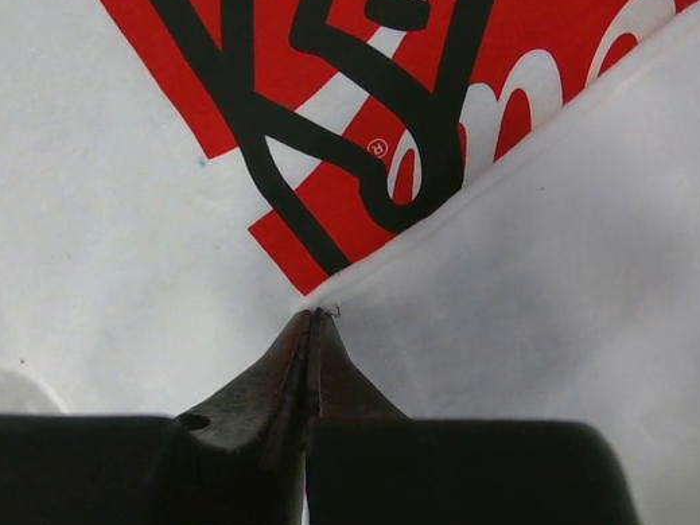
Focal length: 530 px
What's the camera depth reading for point (400, 84)? Round it. Don't use digits.
=> twelve centimetres
Give the depth of point (37, 234) relative to the camera. Round it. Don't use digits.
=> fourteen centimetres
Guess how far point (84, 23) is from the lens. Round it. Don't use digits.
=> twelve centimetres
How far is point (37, 234) to point (269, 217)? Round it. Don't use digits.
=> seven centimetres
Next, the distance between point (84, 23) and point (225, 144). Round it. Don't use digits.
=> four centimetres
What's the depth to point (225, 144)? Round it. Don't use digits.
=> thirteen centimetres
is point (291, 205) further away than 31 centimetres from cam
Reply YES or NO.
=> NO
